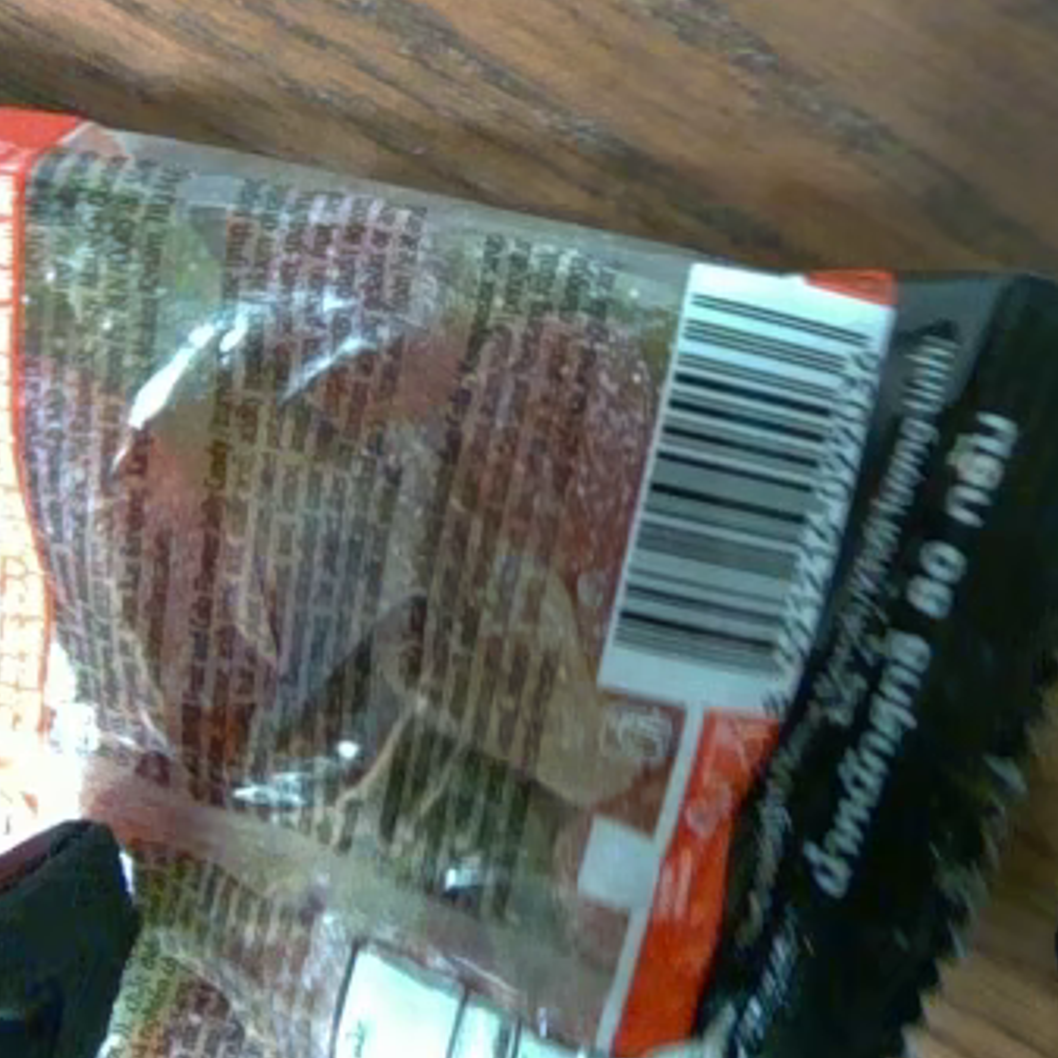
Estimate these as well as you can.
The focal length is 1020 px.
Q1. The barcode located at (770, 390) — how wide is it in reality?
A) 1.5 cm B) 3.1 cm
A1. A

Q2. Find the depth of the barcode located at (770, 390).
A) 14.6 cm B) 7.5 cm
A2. B

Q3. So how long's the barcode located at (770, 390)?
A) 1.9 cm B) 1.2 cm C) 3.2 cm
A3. C

